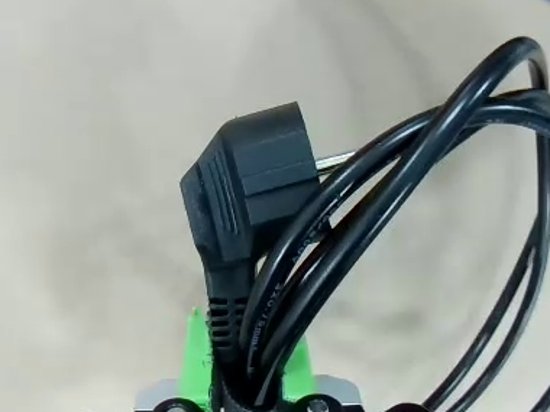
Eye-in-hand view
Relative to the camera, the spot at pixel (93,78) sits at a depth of 0.21 metres.
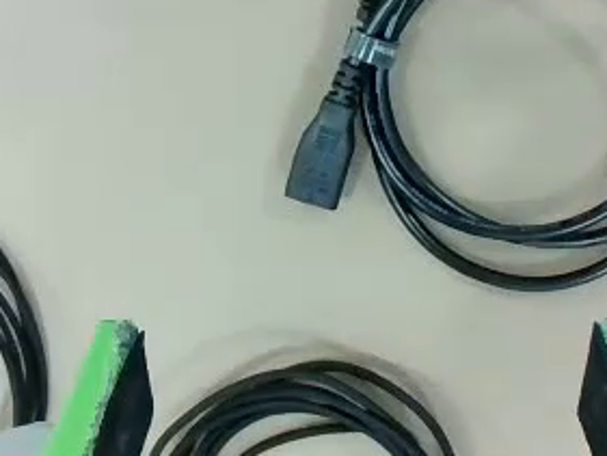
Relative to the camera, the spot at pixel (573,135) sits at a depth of 0.32 metres.
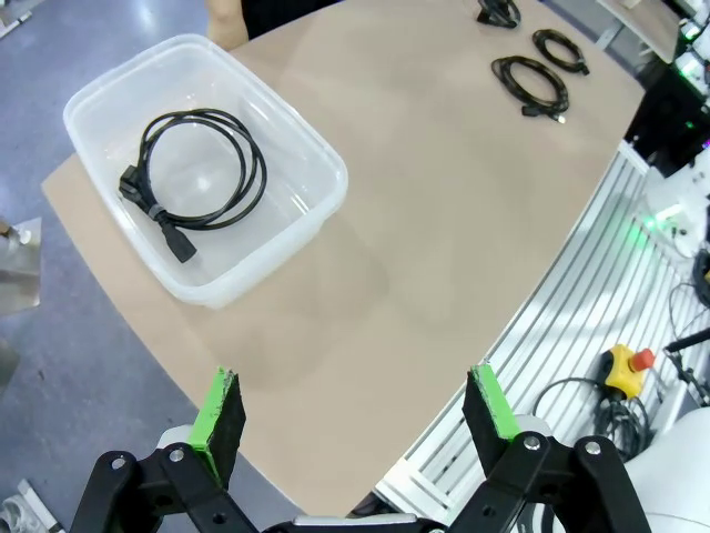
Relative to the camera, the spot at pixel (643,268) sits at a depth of 0.75 metres.
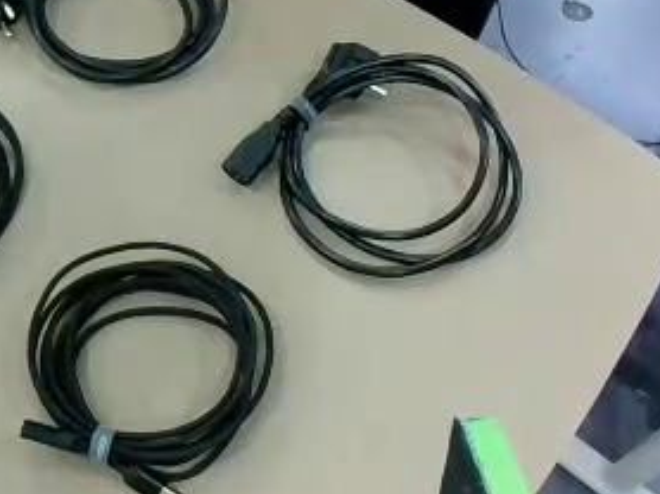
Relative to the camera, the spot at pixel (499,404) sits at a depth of 0.51 metres.
